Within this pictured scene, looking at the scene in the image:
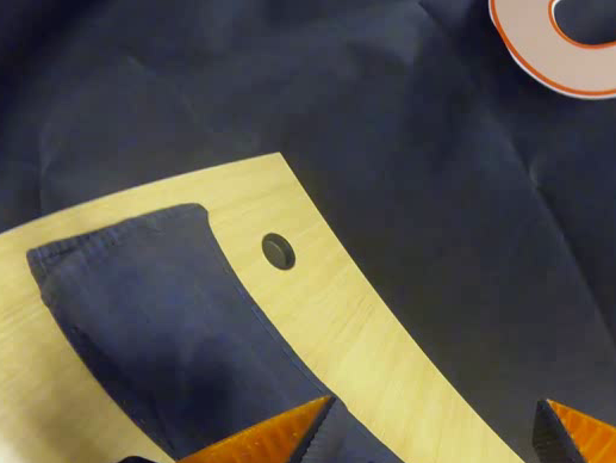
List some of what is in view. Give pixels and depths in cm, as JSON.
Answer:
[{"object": "jeans", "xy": [180, 345], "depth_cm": 33.3}]

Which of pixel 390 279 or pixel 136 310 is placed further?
pixel 390 279

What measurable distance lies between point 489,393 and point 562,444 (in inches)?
24.33

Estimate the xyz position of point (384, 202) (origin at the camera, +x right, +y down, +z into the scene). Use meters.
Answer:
(0.113, -0.050, 0.560)

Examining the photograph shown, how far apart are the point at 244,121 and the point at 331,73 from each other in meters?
0.181

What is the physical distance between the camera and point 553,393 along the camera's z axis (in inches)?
19.38

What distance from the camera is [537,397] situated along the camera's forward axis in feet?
1.706

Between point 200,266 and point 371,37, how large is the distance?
0.396 m

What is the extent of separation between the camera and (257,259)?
1.625ft

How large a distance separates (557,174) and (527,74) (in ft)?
0.470

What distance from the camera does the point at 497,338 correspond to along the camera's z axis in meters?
0.524

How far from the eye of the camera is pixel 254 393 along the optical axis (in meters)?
0.359

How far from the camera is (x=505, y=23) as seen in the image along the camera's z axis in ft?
1.114

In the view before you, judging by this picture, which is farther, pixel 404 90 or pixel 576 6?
pixel 404 90

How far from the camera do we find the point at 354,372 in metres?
0.494

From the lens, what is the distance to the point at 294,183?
656mm

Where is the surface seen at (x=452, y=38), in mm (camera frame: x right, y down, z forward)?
(158, -278, 398)

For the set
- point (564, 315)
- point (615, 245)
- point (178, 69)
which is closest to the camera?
point (615, 245)
